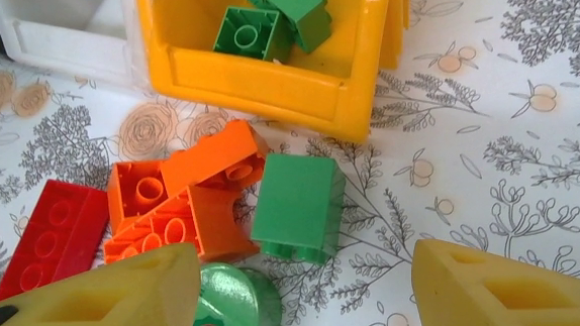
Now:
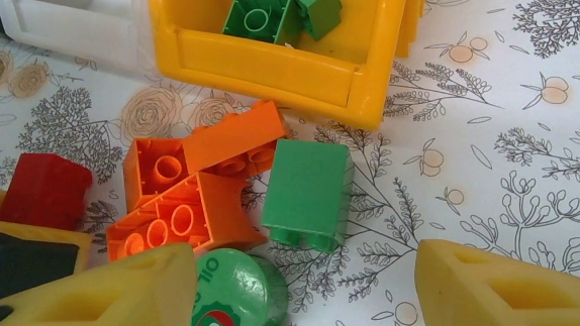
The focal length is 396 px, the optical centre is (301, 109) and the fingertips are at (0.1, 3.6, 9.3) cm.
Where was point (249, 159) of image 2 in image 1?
[227, 177]
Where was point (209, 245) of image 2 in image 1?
[202, 256]
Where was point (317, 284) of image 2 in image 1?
[310, 297]
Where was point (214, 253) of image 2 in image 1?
[206, 267]
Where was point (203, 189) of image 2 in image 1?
[194, 202]
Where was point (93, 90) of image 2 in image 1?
[92, 108]
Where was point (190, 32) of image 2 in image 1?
[182, 51]
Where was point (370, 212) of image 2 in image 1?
[361, 223]
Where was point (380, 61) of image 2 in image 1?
[363, 75]
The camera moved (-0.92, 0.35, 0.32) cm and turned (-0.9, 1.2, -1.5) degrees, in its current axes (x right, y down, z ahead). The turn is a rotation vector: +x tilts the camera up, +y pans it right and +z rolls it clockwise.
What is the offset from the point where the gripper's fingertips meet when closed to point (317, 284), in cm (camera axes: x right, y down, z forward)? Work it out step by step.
In image 1: (310, 297)
Lens distortion: small
With the camera's turn undone = (310, 297) rotated by (0.9, -1.2, 1.5) degrees = (297, 289)
Shift in x = 297 - 317 = -20 px
Pixels from centre = 297 - 301 = -4 px
Depth = (focal length * move right - pixels from centre * move ahead) / shift = (396 * (-0.92) - (-4) * 0.32) / (-20) = (-364.32 - (-1.28)) / (-20) = -363.04 / (-20) = 18.2 cm
Right of the camera = (x - centre x) * depth / focal length = (317 - 301) * 18.2 / 396 = 0.7 cm
Down from the camera = (y - centre y) * depth / focal length = (284 - 109) * 18.2 / 396 = 8.0 cm
Offset = (right, down, depth) - fingertips = (0.7, 8.0, 18.2) - (0.1, 3.6, 9.3) = (0.6, 4.4, 8.9) cm
Between the fingers? no
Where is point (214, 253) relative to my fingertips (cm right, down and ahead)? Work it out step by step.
In image 1: (206, 267)
Lens distortion: small
With the camera's turn undone = (206, 267) rotated by (0.9, -1.2, 1.5) degrees = (194, 258)
Shift in x = 194 - 214 = -20 px
Pixels from centre = 194 - 301 = -107 px
Depth = (focal length * move right - pixels from centre * move ahead) / shift = (396 * (-0.92) - (-107) * 0.32) / (-20) = (-364.32 - (-34.24)) / (-20) = -330.08 / (-20) = 16.5 cm
Right of the camera = (x - centre x) * depth / focal length = (214 - 301) * 16.5 / 396 = -3.6 cm
Down from the camera = (y - centre y) * depth / focal length = (253 - 109) * 16.5 / 396 = 6.0 cm
Offset = (right, down, depth) - fingertips = (-3.6, 6.0, 16.5) - (0.1, 3.6, 9.3) = (-3.7, 2.4, 7.2) cm
Between the fingers? no
